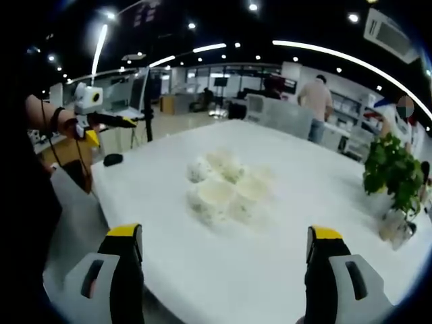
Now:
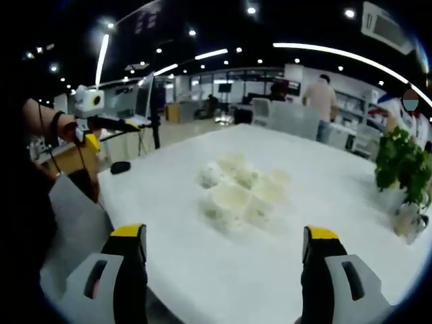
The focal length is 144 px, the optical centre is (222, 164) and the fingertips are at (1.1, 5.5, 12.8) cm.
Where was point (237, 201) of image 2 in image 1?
[222, 196]
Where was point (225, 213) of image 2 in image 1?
[209, 207]
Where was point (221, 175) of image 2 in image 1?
[209, 170]
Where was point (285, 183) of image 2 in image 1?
[271, 180]
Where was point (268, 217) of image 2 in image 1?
[252, 213]
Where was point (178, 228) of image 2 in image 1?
[166, 220]
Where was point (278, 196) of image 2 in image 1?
[263, 193]
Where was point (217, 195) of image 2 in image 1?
[203, 190]
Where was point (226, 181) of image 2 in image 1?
[213, 176]
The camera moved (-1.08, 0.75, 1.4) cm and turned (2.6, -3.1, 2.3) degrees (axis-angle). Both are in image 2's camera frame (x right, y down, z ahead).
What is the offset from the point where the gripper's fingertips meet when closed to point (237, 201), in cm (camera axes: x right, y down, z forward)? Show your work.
Match in image 1: (222, 196)
Lens distortion: small
Without the rotation = (222, 196) rotated by (-2.6, 3.1, -2.3) degrees = (231, 203)
Disparity in x = 231 - 237 = -6 px, too small to triangulate
Estimated depth ~ 25.6 cm
Right of the camera = (x - centre x) * depth / focal length = (237 - 222) * 25.6 / 144 = 2.7 cm
Down from the camera = (y - centre y) * depth / focal length = (201 - 164) * 25.6 / 144 = 6.6 cm
From the fingertips = (right, down, depth) - fingertips = (2.7, 6.6, 25.6) - (1.1, 5.5, 12.8) = (1.6, 1.1, 12.8) cm
Is that point where the fingertips would close? no
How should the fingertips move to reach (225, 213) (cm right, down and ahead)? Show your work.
Match in image 1: (209, 207)
Lens distortion: small
Without the rotation = (209, 207) rotated by (-2.6, 3.1, -2.3) degrees = (219, 214)
Disparity in x = 219 - 225 = -6 px, too small to triangulate
Estimated depth ~ 24.3 cm
Right of the camera ~ 0.5 cm
Down from the camera ~ 8.7 cm
From the fingertips = (right, down, depth) - fingertips = (0.5, 8.7, 24.3) - (1.1, 5.5, 12.8) = (-0.6, 3.2, 11.5) cm
Is that point where the fingertips would close? no
